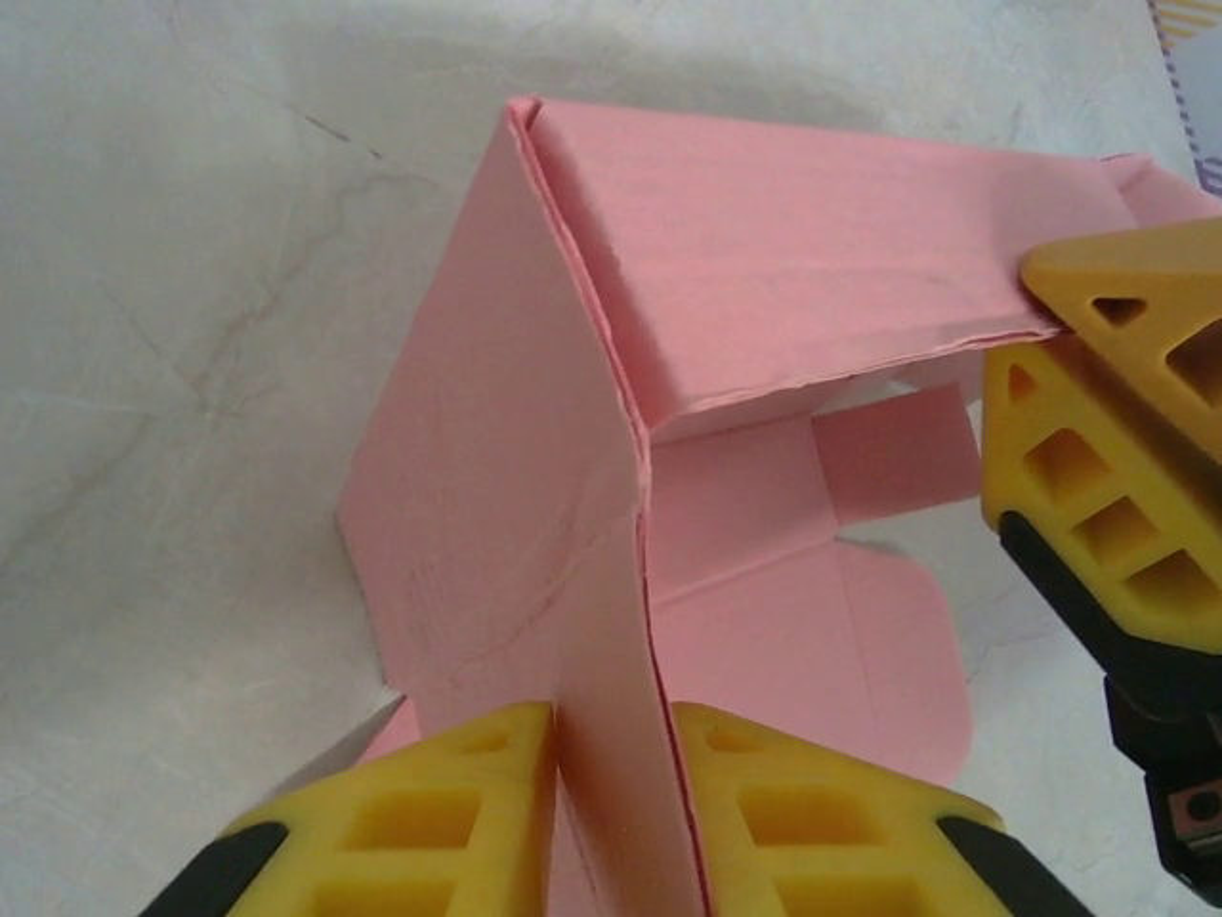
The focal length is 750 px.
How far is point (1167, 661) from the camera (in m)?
0.114
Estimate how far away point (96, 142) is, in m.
0.139
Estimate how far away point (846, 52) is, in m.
0.287
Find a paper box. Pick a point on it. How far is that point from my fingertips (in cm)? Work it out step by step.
Where the fingertips would meet: at (606, 744), depth ~ 9.3 cm
Paper box: at (600, 495), depth ~ 7.5 cm
Ahead = object depth - fingertip depth = 7.5 - 9.3 = -1.8 cm
Right of the fingertips ~ -0.1 cm
Down from the fingertips ~ -3.2 cm
Total distance = sqrt(ahead**2 + right**2 + down**2) = sqrt((-1.8)**2 + (-0.1)**2 + (-3.2)**2) = 3.7 cm
